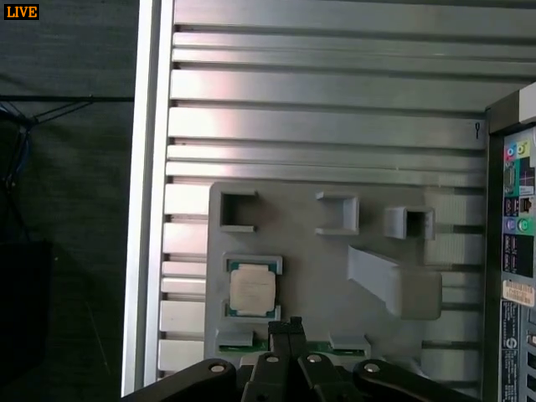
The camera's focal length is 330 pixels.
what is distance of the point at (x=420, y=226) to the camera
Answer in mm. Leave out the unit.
308
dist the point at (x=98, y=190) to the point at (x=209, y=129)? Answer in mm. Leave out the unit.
1014
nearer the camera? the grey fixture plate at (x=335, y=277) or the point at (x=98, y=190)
grey fixture plate at (x=335, y=277)
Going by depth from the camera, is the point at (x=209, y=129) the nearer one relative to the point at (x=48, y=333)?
Yes.
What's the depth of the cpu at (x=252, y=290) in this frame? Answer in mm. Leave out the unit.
317
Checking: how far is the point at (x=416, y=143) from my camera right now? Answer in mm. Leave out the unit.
343
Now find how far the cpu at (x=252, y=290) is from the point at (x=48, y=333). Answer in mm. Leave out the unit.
1208
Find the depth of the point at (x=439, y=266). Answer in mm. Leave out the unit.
340
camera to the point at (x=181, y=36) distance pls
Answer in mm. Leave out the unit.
348
